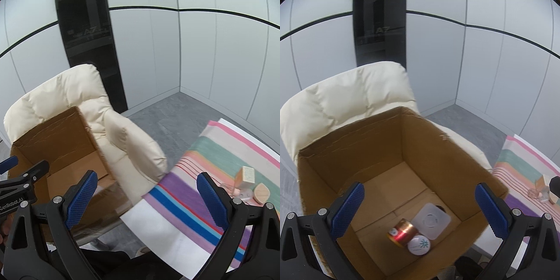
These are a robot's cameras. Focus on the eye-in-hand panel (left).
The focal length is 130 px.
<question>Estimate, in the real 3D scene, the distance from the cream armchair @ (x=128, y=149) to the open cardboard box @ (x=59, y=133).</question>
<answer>roughly 9.7 inches</answer>
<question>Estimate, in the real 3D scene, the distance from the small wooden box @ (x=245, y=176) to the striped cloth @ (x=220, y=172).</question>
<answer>roughly 3.4 inches</answer>
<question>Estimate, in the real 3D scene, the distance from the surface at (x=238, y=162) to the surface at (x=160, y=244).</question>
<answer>roughly 13.6 inches</answer>
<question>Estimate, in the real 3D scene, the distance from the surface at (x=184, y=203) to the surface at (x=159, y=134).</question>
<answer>roughly 33.2 inches</answer>
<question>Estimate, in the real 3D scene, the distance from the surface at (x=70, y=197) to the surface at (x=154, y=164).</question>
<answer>roughly 12.1 inches</answer>
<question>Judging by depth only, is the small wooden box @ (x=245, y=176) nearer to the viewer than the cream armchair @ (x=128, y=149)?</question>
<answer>Yes</answer>
